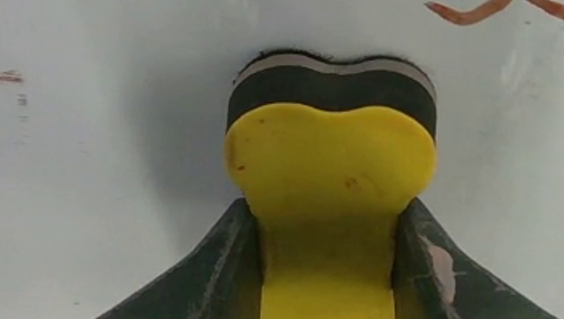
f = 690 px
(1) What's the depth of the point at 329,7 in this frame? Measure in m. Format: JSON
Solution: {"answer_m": 0.125}
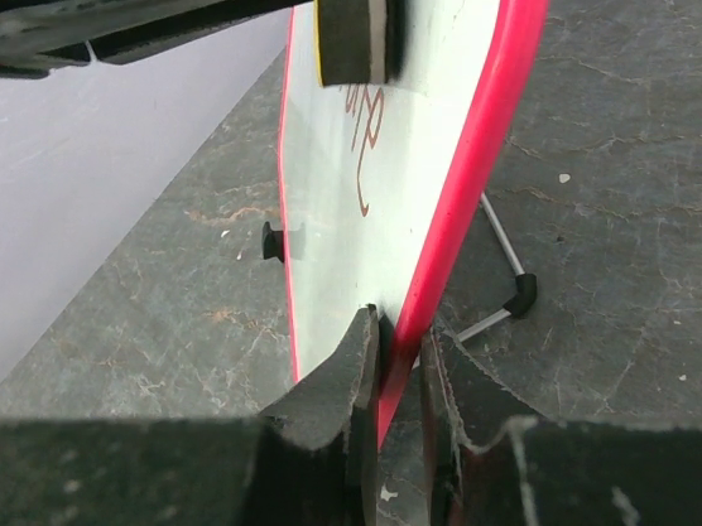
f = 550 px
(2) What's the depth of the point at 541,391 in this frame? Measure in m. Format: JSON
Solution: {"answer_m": 0.256}
